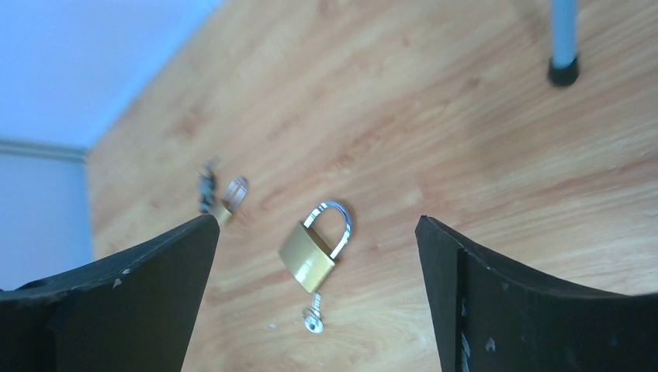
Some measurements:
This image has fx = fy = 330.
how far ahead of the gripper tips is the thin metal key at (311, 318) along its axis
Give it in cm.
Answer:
4.3 cm
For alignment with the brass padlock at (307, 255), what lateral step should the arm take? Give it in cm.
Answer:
1.5 cm left
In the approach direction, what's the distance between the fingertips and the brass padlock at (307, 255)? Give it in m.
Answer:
0.097 m
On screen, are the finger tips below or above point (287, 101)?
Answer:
below
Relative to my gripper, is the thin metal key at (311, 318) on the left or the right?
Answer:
left
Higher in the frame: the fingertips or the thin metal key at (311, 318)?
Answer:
the fingertips
